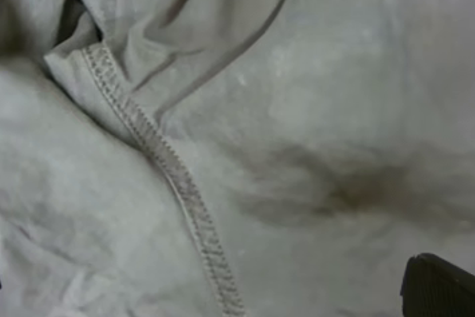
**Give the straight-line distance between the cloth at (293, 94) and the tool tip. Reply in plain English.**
The fingertips are 5.2 inches from the cloth at (293, 94).

